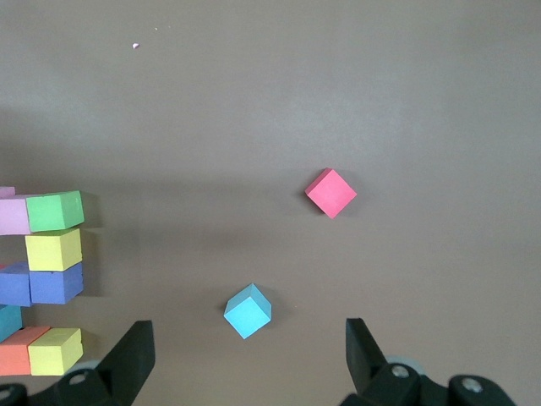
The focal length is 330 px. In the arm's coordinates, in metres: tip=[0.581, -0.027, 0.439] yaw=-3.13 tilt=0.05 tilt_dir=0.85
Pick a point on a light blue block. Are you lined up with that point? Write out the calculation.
Light blue block: pixel (248, 310)
Going straight down, the gripper lands at: (271, 200)
Gap right in the picture: about -0.041 m
Gap up in the picture: about -0.185 m
Picture right, in the arm's axes = (cos(yaw), sin(yaw)) = (cos(-3.13), sin(-3.13)) = (-1.000, -0.012)
Picture up, in the arm's axes = (-sin(yaw), cos(yaw)) = (0.012, -1.000)
Move = gap right * picture right + gap up * picture up = -0.041 * (-1.000, -0.012) + (-0.185) * (0.012, -1.000) = (0.039, 0.185) m
Goal = tip + move = (0.581, -0.027) + (0.039, 0.185) = (0.620, 0.158) m
Length of the move = sqrt(0.039^2 + 0.185^2) = 0.189 m
Lined up (within 0.02 m)? 0.189 >= 0.02, so no
